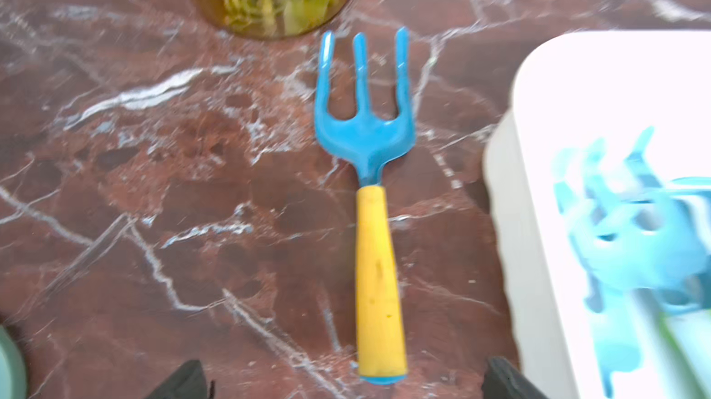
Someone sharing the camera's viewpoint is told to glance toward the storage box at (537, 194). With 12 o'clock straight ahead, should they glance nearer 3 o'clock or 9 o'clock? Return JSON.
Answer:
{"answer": "3 o'clock"}
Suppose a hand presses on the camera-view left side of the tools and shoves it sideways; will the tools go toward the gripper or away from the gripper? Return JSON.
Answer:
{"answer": "away from the gripper"}
